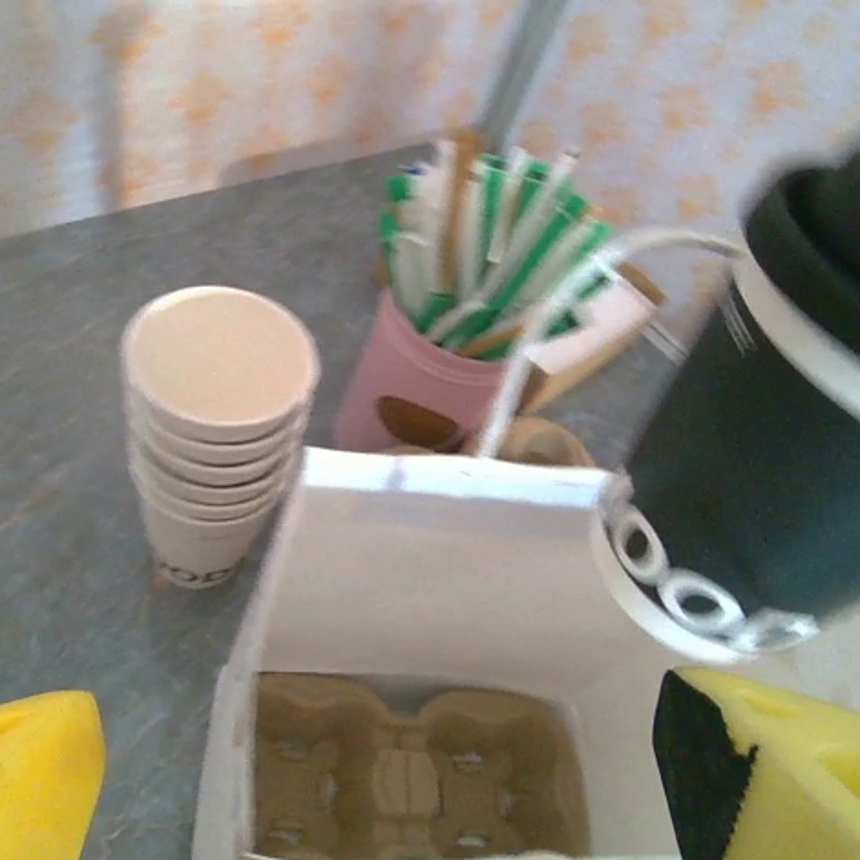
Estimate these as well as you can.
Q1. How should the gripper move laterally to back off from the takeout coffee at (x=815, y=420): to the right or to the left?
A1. left

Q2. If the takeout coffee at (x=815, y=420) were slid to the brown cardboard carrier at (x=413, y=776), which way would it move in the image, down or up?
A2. down

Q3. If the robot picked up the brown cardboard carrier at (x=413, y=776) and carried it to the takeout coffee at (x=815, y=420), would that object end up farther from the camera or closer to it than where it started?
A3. closer

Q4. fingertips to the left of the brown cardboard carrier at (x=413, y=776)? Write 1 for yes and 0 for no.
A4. 1

